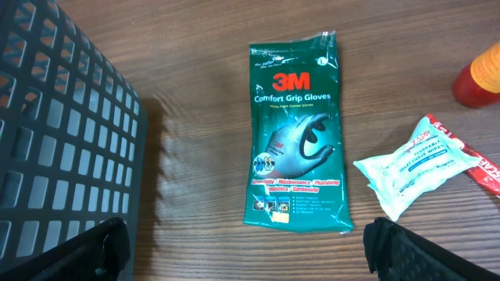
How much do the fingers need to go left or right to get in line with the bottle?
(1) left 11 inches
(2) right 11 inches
2
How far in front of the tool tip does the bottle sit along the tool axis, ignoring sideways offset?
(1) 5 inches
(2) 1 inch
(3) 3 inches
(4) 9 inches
4
